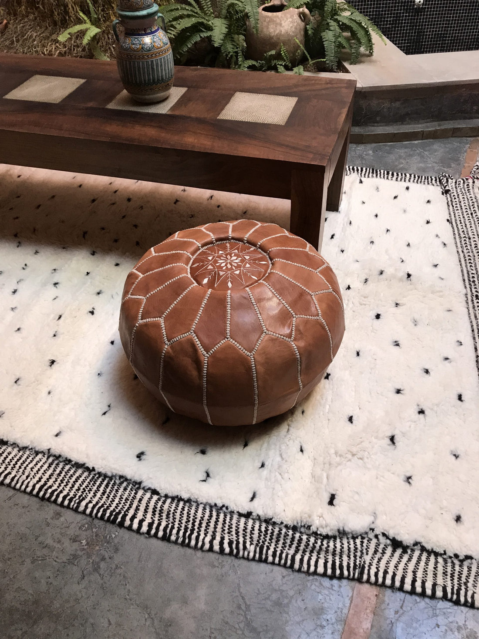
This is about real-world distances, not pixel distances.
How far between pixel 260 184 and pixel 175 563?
1156mm

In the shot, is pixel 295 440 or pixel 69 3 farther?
pixel 69 3

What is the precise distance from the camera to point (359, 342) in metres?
1.68

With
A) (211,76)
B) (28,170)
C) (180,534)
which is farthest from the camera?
(28,170)

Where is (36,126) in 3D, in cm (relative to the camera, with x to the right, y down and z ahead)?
(-74, -70, 182)

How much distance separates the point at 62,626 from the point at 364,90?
2.74m

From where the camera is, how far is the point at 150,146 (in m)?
1.69

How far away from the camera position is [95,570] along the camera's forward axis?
121 centimetres

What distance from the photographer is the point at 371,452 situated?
138 centimetres

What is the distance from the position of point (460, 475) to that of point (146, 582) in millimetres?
838

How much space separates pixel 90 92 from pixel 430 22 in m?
2.85

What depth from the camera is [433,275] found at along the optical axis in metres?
1.91

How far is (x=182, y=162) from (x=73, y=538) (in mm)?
1189

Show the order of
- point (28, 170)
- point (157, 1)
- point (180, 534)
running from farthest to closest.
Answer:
point (157, 1), point (28, 170), point (180, 534)

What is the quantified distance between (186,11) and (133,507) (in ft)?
8.85

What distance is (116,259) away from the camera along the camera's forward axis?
206 centimetres

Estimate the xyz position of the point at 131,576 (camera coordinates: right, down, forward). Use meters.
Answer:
(-0.26, 0.61, 1.20)

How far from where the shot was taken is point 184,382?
48.9 inches

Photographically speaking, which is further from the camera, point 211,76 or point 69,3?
point 69,3

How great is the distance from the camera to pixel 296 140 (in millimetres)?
1673

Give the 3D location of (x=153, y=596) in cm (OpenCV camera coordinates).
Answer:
(-20, 64, 117)

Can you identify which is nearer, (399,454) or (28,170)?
(399,454)

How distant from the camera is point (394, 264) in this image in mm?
1975
